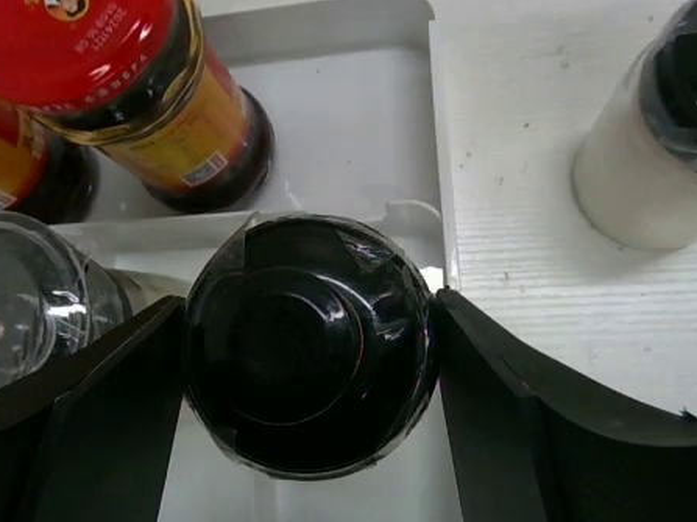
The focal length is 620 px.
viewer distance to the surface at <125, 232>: 26.9cm
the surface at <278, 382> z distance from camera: 12.8cm
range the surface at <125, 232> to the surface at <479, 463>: 20.6cm
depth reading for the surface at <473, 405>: 11.4cm
